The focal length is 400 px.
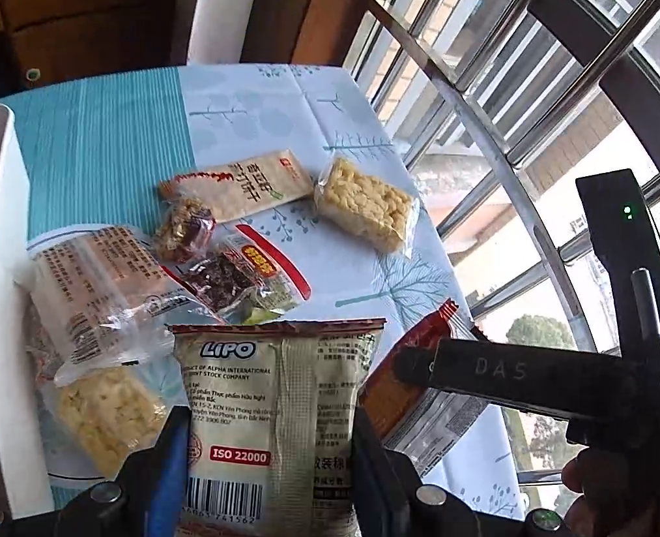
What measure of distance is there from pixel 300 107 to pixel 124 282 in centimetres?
29.8

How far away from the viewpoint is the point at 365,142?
435 millimetres

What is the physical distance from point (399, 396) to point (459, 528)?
143 millimetres

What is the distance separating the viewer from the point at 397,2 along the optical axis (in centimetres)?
54.1

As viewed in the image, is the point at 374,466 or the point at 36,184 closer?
the point at 374,466

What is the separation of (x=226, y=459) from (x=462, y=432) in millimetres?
162

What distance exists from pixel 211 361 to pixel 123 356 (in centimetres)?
13.1

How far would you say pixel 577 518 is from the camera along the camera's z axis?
0.375 feet

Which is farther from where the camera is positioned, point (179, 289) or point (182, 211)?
point (182, 211)

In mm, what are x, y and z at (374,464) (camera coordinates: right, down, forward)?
(12, 45, 86)

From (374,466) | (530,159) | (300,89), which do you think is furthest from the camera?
(300,89)

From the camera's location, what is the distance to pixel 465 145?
1325 mm

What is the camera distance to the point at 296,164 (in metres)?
0.369

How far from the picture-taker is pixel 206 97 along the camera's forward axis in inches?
15.40

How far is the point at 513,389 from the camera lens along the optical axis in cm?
13.6

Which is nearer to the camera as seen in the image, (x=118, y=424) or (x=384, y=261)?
(x=118, y=424)

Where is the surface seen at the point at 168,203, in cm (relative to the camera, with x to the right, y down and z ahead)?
(-13.5, -5.8, 31.9)

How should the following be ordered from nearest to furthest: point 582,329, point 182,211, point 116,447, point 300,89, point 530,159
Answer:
1. point 116,447
2. point 182,211
3. point 582,329
4. point 530,159
5. point 300,89

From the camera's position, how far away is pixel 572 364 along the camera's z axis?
11.8 cm

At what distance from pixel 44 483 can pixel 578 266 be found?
489mm

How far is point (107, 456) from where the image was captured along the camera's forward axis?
19.8 cm

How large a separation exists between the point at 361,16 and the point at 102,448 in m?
0.660

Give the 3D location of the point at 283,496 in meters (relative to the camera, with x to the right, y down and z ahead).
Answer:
(-0.011, 0.060, 0.094)
